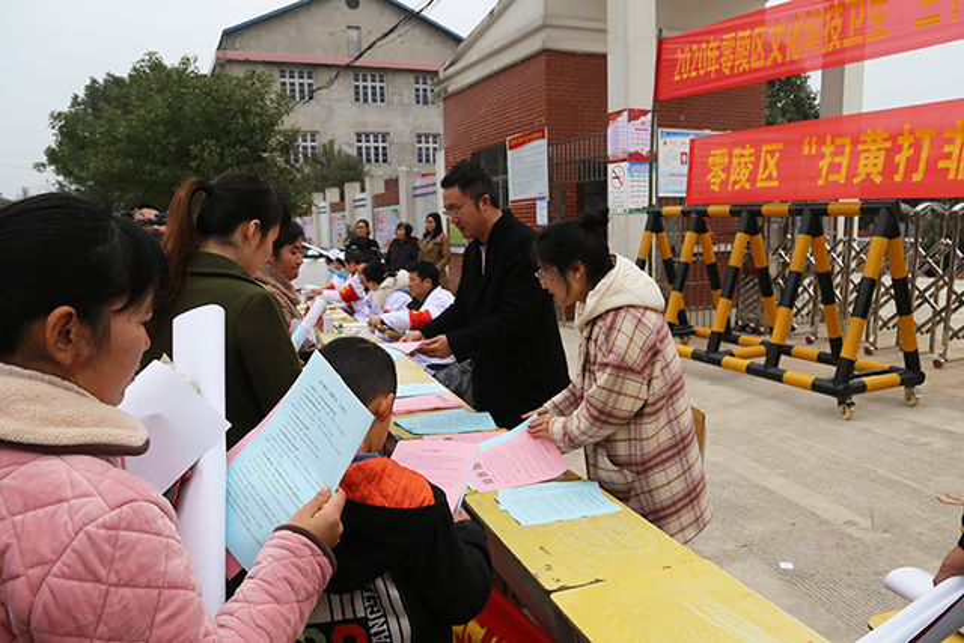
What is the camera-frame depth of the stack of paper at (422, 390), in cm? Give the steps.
Edges: (396, 395), (448, 390)
True size across the line of sight ~ 24.4 cm
Apparent size = sqrt((448 - 396)**2 + (395 - 390)**2) = 52 px
Focal length ~ 620 px
Distance = focal length * true size / apparent size = 620 * 24.4 / 52 = 290.9 cm
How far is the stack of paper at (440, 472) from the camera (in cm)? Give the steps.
Edges: (391, 456), (476, 456)
True size across the line of sight ~ 24.2 cm
Apparent size = 476 - 391 = 85 px
Distance = focal length * true size / apparent size = 620 * 24.2 / 85 = 176.5 cm
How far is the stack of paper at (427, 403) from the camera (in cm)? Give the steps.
Edges: (392, 409), (461, 400)
True size across the line of sight ~ 29.8 cm
Apparent size = sqrt((461 - 392)**2 + (409 - 400)**2) = 70 px
Distance = focal length * true size / apparent size = 620 * 29.8 / 70 = 263.9 cm
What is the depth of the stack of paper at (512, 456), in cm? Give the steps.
Edges: (468, 484), (566, 461)
True size across the line of sight ~ 30.6 cm
Apparent size = sqrt((566 - 468)**2 + (484 - 461)**2) = 101 px
Distance = focal length * true size / apparent size = 620 * 30.6 / 101 = 187.8 cm
